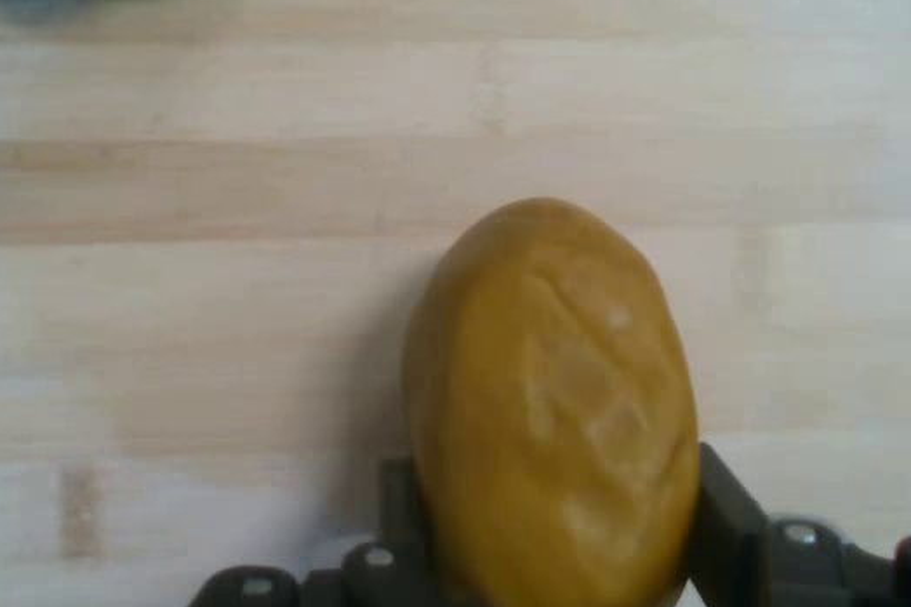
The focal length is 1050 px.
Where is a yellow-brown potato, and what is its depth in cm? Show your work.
Location: (555, 420)
Edge pixels: (415, 463), (691, 389)
Apparent size = sqrt((691 - 415)^2 + (463 - 389)^2) = 286 px
Actual size: about 4.4 cm
Depth = focal length * actual size / apparent size = 1050 * 4.4 / 286 = 16.2 cm
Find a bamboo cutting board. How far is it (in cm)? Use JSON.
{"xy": [146, 265], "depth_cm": 22.9}
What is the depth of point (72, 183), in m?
0.231
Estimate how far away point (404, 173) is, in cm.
23.9
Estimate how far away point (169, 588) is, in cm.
21.7
